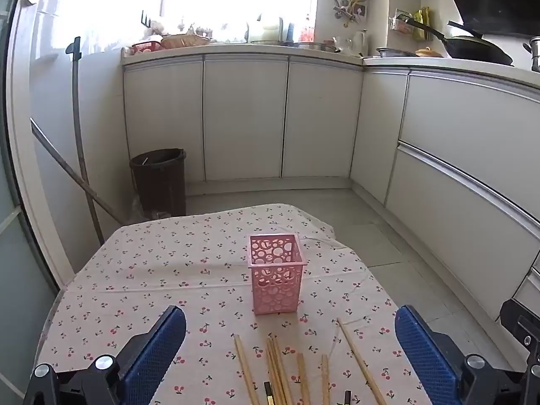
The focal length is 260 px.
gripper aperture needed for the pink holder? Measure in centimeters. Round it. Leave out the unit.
7
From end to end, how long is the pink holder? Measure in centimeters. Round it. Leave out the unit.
12
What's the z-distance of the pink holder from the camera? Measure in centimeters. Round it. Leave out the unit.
34
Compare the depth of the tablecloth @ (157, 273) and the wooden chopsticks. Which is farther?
tablecloth
